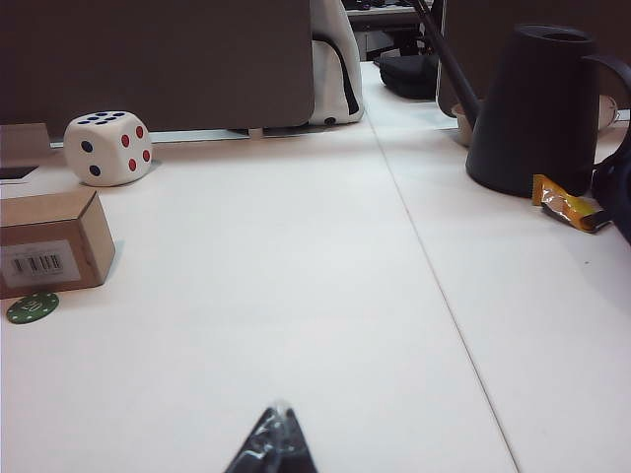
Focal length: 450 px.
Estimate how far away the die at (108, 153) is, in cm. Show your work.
Actual size: about 10.3 cm
Opposite edges: (101, 112), (115, 186)
Size in pixels = sqrt((115 - 101)^2 + (186 - 112)^2) = 75 px
Distance from the camera = focal length * actual size / size in pixels = 450 * 10.3 / 75 = 61.8 cm
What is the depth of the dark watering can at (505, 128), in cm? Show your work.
Actual size: about 18.1 cm
Opposite edges: (494, 189), (525, 24)
Size in pixels = sqrt((525 - 494)^2 + (189 - 24)^2) = 168 px
Distance from the camera = focal length * actual size / size in pixels = 450 * 18.1 / 168 = 48.5 cm
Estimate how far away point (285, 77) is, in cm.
69.4
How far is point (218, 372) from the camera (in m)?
0.30
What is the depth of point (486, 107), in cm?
53.0
